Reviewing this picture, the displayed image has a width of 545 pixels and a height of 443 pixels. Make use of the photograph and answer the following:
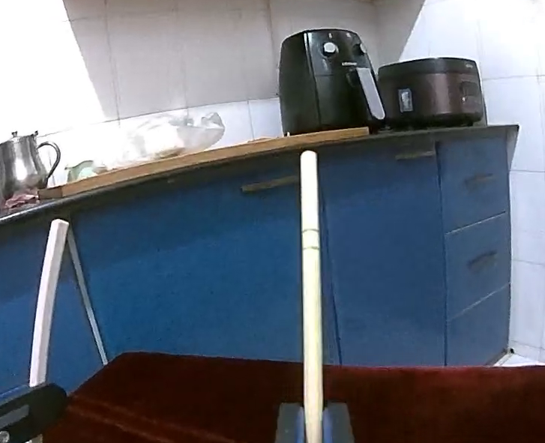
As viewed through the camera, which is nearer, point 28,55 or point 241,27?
point 28,55

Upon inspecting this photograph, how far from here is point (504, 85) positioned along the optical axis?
1248mm

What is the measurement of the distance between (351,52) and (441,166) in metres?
0.367

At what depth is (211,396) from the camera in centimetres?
38.6

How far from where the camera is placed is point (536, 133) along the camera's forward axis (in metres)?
1.196

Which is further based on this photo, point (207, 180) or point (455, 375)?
point (207, 180)

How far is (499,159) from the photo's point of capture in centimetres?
124.8

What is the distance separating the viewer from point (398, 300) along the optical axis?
40.50 inches

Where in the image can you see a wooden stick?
[309,306]

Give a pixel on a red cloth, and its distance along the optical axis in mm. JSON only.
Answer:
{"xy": [532, 433], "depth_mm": 253}

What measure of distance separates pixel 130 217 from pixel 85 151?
524 mm

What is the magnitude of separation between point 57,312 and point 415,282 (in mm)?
796

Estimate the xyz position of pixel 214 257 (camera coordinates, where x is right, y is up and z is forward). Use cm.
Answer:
(-9.5, -5.8, 75.4)

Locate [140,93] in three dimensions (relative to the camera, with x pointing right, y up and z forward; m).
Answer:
(-0.349, 0.348, 1.159)

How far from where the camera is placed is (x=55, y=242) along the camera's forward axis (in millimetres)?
178

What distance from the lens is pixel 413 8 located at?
144.3 cm

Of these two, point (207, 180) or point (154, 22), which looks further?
point (154, 22)

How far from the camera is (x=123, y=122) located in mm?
1139

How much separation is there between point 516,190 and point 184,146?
99.7cm
